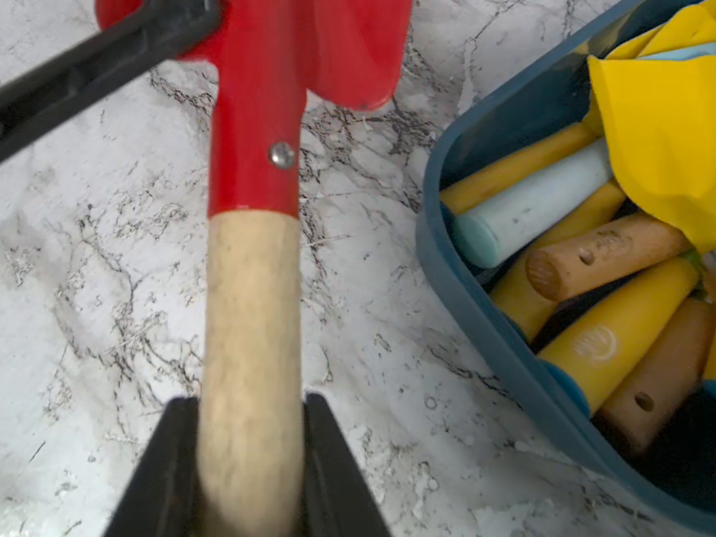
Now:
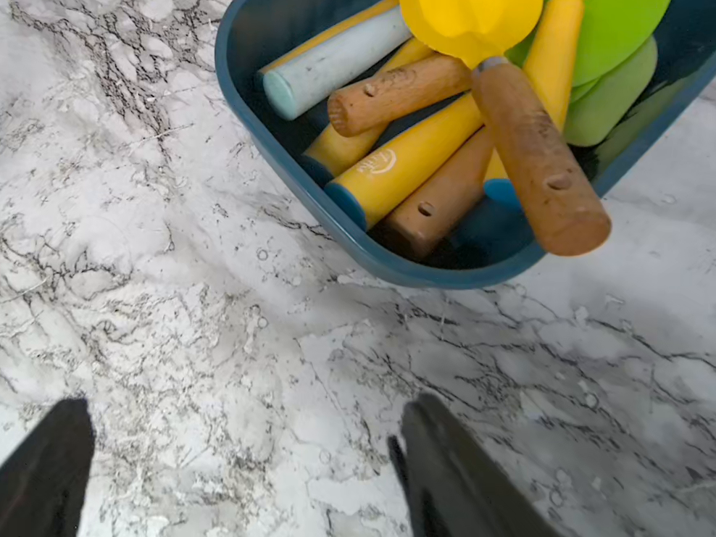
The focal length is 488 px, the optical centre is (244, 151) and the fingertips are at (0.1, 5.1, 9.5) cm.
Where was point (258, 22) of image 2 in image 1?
[454, 152]
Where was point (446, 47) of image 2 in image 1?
[659, 211]
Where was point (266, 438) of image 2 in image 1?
out of view
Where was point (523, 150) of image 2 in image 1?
out of view
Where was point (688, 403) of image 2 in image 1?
out of view
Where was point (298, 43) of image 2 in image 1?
[477, 169]
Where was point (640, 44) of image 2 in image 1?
out of view
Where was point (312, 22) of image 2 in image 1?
[491, 146]
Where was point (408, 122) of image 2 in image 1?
[610, 286]
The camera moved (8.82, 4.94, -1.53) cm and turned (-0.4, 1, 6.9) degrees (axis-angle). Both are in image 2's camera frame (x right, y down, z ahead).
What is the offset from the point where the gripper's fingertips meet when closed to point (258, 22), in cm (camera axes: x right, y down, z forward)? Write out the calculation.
In image 1: (454, 152)
Lens distortion: small
Corrected for the turn = (454, 152) rotated by (0.4, -1, -6.9) degrees = (442, 124)
Disparity in x = 442 - 258 = 184 px
Pixels from centre = 442 - 244 = 198 px
Depth = (focal length · move right - pixels from centre · move ahead) / disparity = (488 · 8.82 - 198 · (-1.53)) / 184 = (4304.16 - (-302.94)) / 184 = 4607.1 / 184 = 25.0 cm
Right of the camera ≈ 0.7 cm
Down from the camera ≈ -6.2 cm
Offset = (right, down, depth) - fingertips = (0.7, -6.2, 25.0) - (0.1, 5.1, 9.5) = (0.6, -11.3, 15.5) cm
Would the fingertips close on that exact spot? no
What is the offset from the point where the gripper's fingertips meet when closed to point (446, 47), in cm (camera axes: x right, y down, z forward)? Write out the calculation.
In image 1: (659, 211)
Lens distortion: small
Corrected for the turn = (659, 211) rotated by (0.4, -1, -6.9) degrees = (648, 158)
Disparity in x = 648 - 446 = 202 px
Pixels from centre = 648 - 244 = 404 px
Depth = (focal length · move right - pixels from centre · move ahead) / disparity = (488 · 8.82 - 404 · (-1.53)) / 202 = (4304.16 - (-618.12)) / 202 = 4922.28 / 202 = 24.4 cm
Right of the camera ≈ 10.1 cm
Down from the camera ≈ -4.9 cm
Offset = (right, down, depth) - fingertips = (10.1, -4.9, 24.4) - (0.1, 5.1, 9.5) = (10.0, -10.0, 14.9) cm
Would the fingertips close on that exact spot? no
